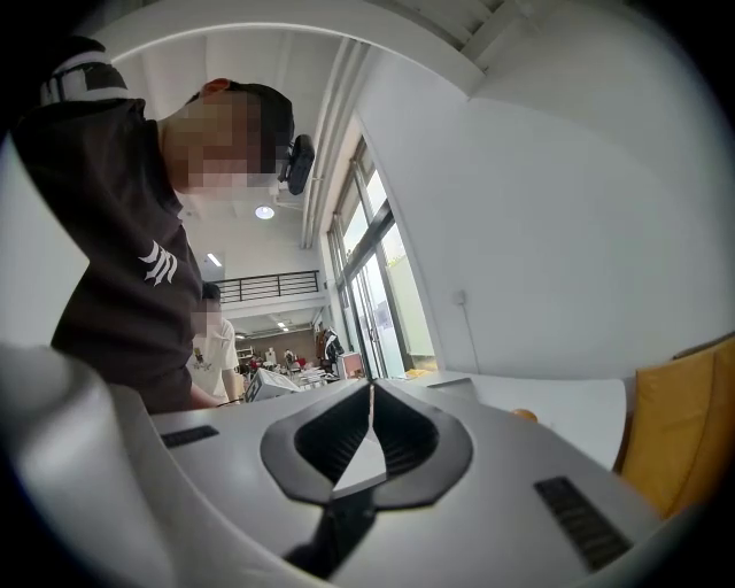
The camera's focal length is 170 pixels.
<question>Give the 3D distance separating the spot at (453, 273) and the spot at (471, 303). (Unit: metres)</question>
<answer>0.26 metres</answer>
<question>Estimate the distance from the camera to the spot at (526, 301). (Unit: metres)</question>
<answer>0.76 metres</answer>
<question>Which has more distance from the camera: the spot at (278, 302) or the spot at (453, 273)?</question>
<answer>the spot at (278, 302)</answer>
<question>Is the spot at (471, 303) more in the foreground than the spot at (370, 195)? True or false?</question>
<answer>true</answer>
